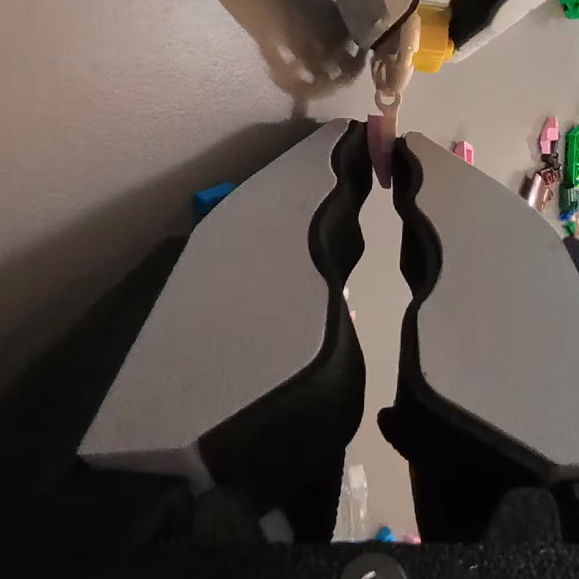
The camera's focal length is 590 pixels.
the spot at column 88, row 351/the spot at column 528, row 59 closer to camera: The spot at column 88, row 351.
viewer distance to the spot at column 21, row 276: 3.7 inches.
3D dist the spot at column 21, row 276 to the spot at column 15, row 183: 0.5 inches.
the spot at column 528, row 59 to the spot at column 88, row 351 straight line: 8.0 inches.
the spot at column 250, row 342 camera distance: 3.1 inches.
